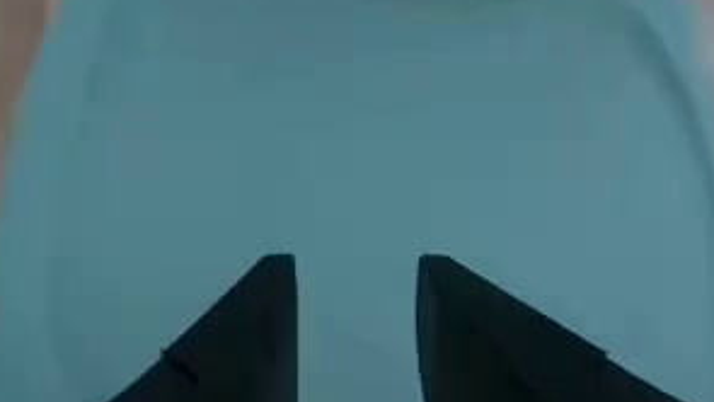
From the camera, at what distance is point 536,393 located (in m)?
0.070

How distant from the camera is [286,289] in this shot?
3.67 inches

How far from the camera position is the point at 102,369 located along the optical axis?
0.190 m

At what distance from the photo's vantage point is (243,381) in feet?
0.225

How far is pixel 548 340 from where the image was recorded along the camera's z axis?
8.1cm

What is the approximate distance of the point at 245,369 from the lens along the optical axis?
7.1 centimetres

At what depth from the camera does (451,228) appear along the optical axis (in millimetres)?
224

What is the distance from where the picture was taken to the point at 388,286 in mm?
213

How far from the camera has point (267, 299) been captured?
89 millimetres
